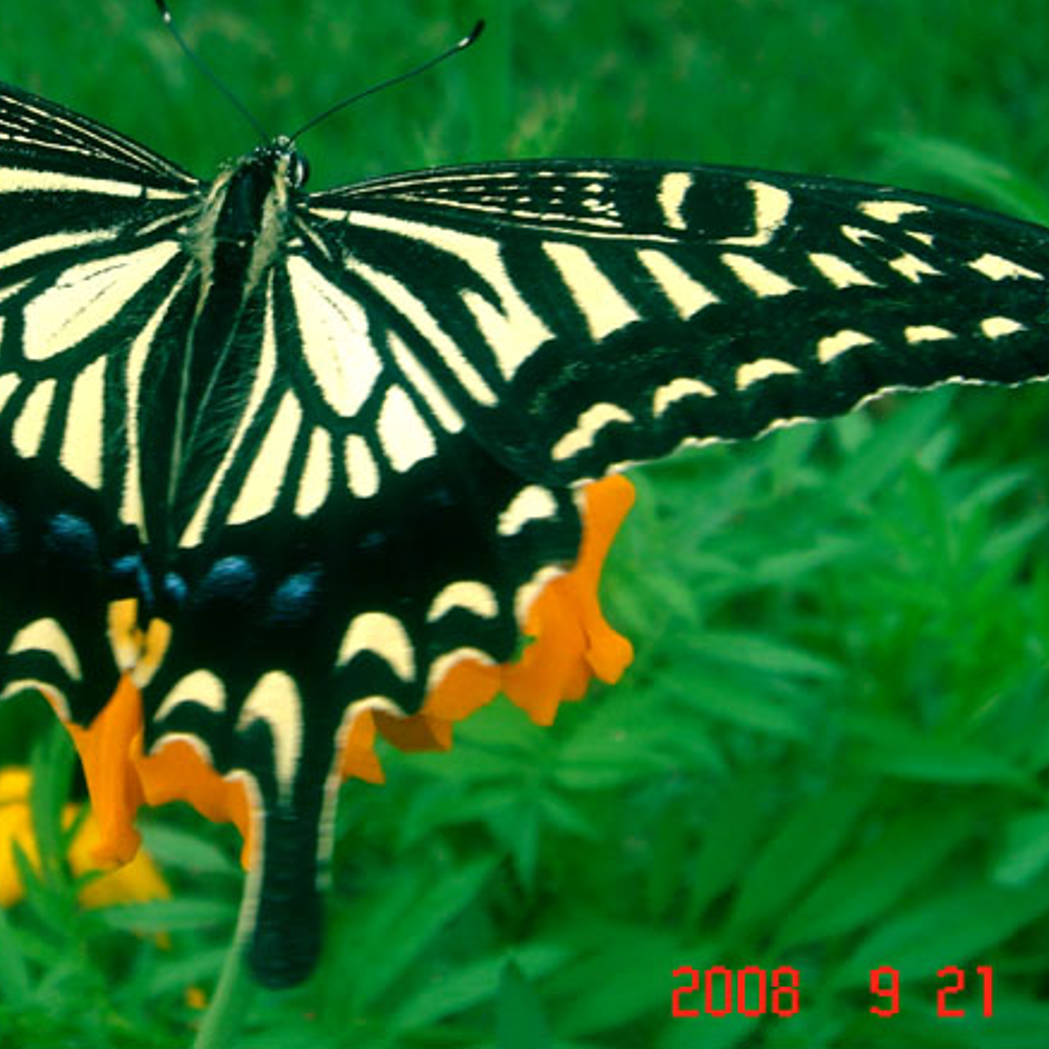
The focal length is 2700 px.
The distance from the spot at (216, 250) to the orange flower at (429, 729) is 32 millimeters.
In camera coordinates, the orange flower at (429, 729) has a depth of 134 millimeters.
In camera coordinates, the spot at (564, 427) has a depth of 137 millimeters.
